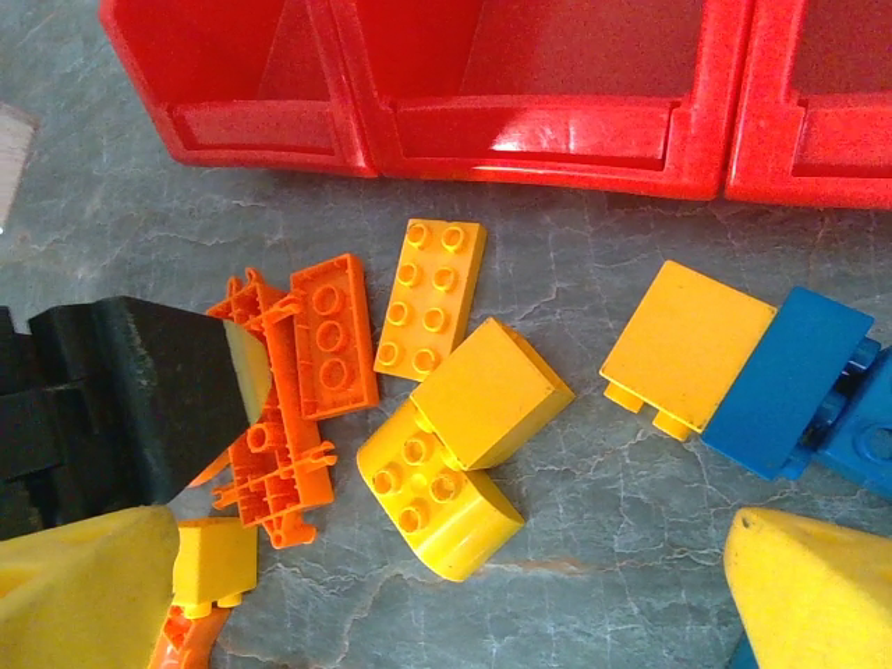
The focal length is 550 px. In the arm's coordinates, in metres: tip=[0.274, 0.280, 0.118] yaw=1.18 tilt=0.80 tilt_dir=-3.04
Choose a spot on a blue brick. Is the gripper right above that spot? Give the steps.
Blue brick: pixel (788, 381)
Going straight down, the gripper lands at: (587, 497)
Error right in the image ≈ 0.060 m
Error up in the image ≈ 0.032 m
Image right, in the arm's axes = (cos(yaw), sin(yaw)) = (cos(1.18), sin(1.18)) = (0.381, 0.925)
Image up, in the arm's axes = (-sin(yaw), cos(yaw)) = (-0.925, 0.381)
Move = error right × image right + error up × image up = 0.060 × (0.381, 0.925) + 0.032 × (-0.925, 0.381) = (-0.007, 0.068) m
New position = tip + move = (0.274, 0.280) + (-0.007, 0.068) = (0.267, 0.348) m
Distance to move = √((-0.007)² + 0.068²) = 0.068 m
Lined up (within 0.02 m)? 0.068 ≥ 0.02, so no
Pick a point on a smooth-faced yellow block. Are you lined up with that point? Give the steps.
Smooth-faced yellow block: pixel (488, 392)
Going straight down, the gripper lands at: (587, 497)
Error right in the image ≈ -0.021 m
Error up in the image ≈ 0.033 m
Image right, in the arm's axes = (cos(yaw), sin(yaw)) = (cos(1.18), sin(1.18)) = (0.381, 0.925)
Image up, in the arm's axes = (-sin(yaw), cos(yaw)) = (-0.925, 0.381)
Move = error right × image right + error up × image up = -0.021 × (0.381, 0.925) + 0.033 × (-0.925, 0.381) = (-0.039, -0.007) m
New position = tip + move = (0.274, 0.280) + (-0.039, -0.007) = (0.235, 0.273) m
Distance to move = √((-0.039)² + (-0.007)²) = 0.040 m
Lined up (within 0.02 m)? 0.040 ≥ 0.02, so no
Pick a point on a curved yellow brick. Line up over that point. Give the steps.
Curved yellow brick: pixel (439, 509)
Going straight down, the gripper lands at: (587, 497)
Error right in the image ≈ -0.044 m
Error up in the image ≈ -0.003 m
Image right, in the arm's axes = (cos(yaw), sin(yaw)) = (cos(1.18), sin(1.18)) = (0.381, 0.925)
Image up, in the arm's axes = (-sin(yaw), cos(yaw)) = (-0.925, 0.381)
Move = error right × image right + error up × image up = -0.044 × (0.381, 0.925) + (-0.003) × (-0.925, 0.381) = (-0.014, -0.042) m
New position = tip + move = (0.274, 0.280) + (-0.014, -0.042) = (0.260, 0.238) m
Distance to move = √((-0.014)² + (-0.042)²) = 0.044 m
Lined up to begin with (within 0.02 m)? 0.044 ≥ 0.02, so no
